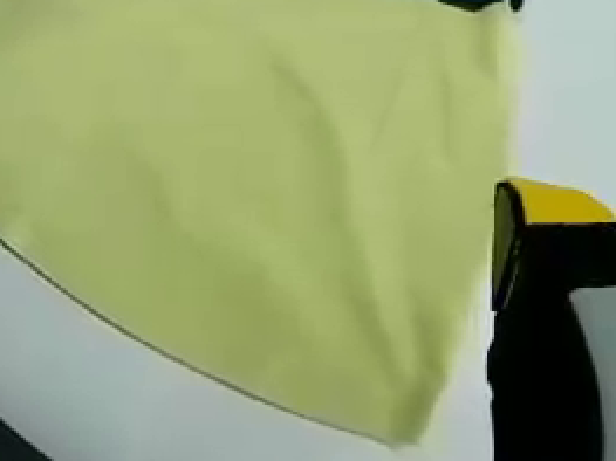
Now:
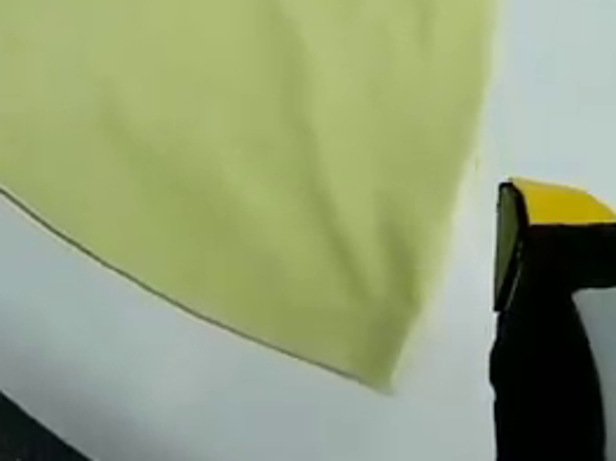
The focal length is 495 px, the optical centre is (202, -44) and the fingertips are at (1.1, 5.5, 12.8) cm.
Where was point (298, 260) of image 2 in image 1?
[329, 340]
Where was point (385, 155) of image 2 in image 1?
[414, 253]
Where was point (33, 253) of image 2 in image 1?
[43, 308]
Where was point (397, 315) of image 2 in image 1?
[424, 389]
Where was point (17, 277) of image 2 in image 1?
[26, 327]
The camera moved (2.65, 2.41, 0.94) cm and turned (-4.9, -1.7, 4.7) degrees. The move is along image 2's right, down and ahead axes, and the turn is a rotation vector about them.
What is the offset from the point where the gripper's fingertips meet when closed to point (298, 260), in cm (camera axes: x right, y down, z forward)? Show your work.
Match in image 1: (329, 340)
Lens distortion: too large to triangulate
Estimated depth ≈ 14.6 cm
Right of the camera ≈ 3.3 cm
Down from the camera ≈ 10.6 cm
Offset = (right, down, depth) - fingertips = (3.3, 10.6, 14.6) - (1.1, 5.5, 12.8) = (2.2, 5.1, 1.8) cm
Is that point where the fingertips would close? no
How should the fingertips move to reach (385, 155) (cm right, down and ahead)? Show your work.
Match in image 1: (414, 253)
Lens distortion: too large to triangulate
Estimated depth ≈ 16.7 cm
Right of the camera ≈ 6.9 cm
Down from the camera ≈ 7.5 cm
Offset = (right, down, depth) - fingertips = (6.9, 7.5, 16.7) - (1.1, 5.5, 12.8) = (5.8, 2.0, 3.9) cm
Is that point where the fingertips would close? no
